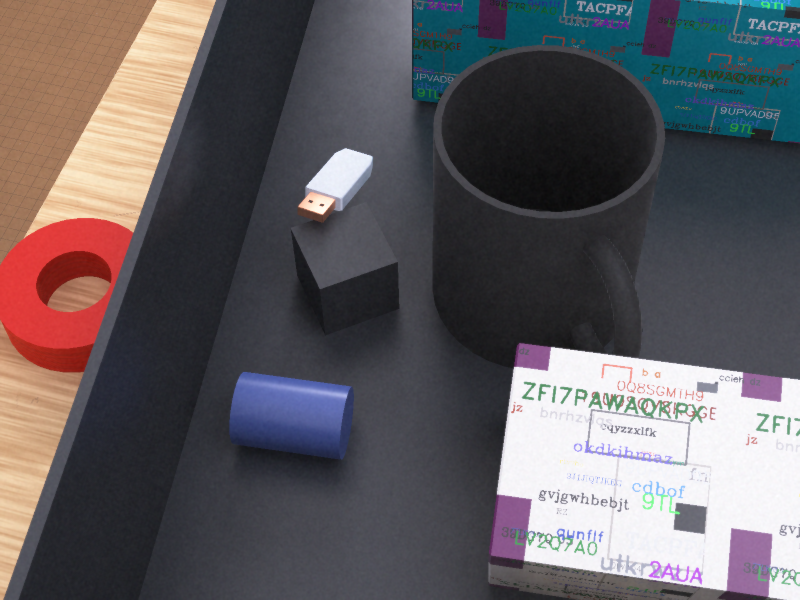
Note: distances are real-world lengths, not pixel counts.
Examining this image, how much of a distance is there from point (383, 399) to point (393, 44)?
20.5cm

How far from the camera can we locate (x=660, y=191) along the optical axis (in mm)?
609

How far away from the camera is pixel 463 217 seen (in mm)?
494

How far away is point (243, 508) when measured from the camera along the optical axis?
0.522 m

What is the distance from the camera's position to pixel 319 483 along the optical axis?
20.77 inches

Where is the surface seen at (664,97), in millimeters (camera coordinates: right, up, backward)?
(121, 93, -610)

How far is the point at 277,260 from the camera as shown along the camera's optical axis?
59.0 cm

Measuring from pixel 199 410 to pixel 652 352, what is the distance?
0.191m

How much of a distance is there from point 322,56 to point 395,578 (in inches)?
10.96

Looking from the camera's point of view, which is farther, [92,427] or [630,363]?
[630,363]

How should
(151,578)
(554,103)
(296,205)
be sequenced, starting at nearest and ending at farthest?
(151,578) → (554,103) → (296,205)

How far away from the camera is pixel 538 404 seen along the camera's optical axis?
45.3cm

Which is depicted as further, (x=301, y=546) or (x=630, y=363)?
(x=301, y=546)

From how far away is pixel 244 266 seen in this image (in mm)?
589

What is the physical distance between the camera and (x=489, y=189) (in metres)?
0.582

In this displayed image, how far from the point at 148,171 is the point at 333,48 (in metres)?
0.114

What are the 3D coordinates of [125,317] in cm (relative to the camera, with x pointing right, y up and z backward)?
(-9.1, -0.6, -44.2)
